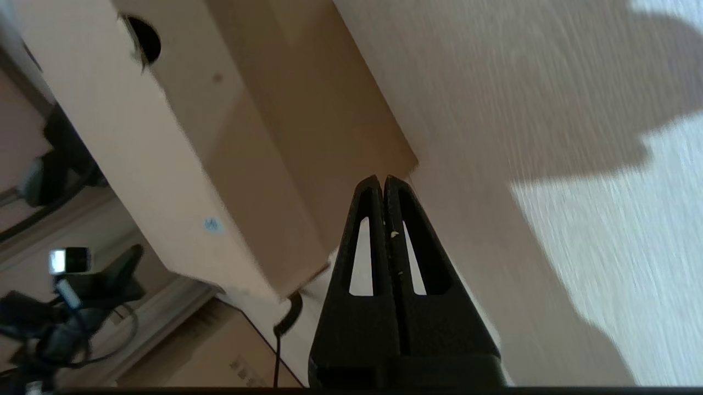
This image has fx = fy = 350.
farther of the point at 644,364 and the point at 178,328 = point at 178,328
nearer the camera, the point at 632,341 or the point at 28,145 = point at 632,341
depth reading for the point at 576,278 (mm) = 257
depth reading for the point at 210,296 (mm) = 1288
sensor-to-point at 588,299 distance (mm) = 261
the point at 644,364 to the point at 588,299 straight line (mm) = 65
